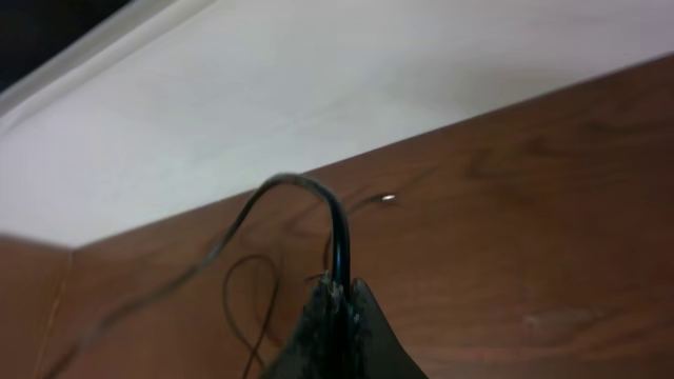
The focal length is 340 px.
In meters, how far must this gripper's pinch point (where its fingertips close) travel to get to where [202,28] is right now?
0.382

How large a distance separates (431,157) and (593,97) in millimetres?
238

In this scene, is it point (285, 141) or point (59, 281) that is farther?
point (59, 281)

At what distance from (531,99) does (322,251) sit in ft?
1.349

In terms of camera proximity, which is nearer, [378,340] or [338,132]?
[378,340]

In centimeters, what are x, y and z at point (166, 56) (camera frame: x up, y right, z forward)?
(15.7, -19.9, 40.5)

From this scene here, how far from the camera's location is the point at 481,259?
47.0 cm

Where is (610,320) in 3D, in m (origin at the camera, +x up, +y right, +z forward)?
(-0.151, 0.314, 0.384)

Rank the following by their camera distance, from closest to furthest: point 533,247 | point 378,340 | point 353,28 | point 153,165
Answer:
point 378,340 → point 353,28 → point 533,247 → point 153,165

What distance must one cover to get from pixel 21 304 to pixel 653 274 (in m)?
1.220

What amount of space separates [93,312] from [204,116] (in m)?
0.639

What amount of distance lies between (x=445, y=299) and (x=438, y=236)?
0.091m

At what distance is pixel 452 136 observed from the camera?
56.0 cm

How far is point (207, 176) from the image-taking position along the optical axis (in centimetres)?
65.2

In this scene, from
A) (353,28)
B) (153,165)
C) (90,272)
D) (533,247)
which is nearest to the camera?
(353,28)

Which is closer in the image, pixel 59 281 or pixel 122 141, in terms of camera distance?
pixel 122 141

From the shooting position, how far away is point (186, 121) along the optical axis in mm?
509

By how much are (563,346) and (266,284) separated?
0.447m

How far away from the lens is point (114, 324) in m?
0.760

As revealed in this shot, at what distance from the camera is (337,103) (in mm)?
500

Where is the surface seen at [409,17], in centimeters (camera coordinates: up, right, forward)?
(19.2, 8.5, 38.2)

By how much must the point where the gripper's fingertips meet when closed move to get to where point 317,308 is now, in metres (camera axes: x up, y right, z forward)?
(0.006, -0.004, -0.014)

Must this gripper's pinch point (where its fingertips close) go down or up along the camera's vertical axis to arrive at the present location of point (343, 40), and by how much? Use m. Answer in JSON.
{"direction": "up", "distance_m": 0.209}

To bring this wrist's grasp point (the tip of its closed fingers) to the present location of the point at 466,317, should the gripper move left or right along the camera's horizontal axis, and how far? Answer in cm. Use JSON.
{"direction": "right", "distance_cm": 17.6}

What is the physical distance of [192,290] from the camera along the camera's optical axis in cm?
69.3

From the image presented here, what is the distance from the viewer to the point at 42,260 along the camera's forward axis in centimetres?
88.6

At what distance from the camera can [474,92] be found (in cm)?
50.0
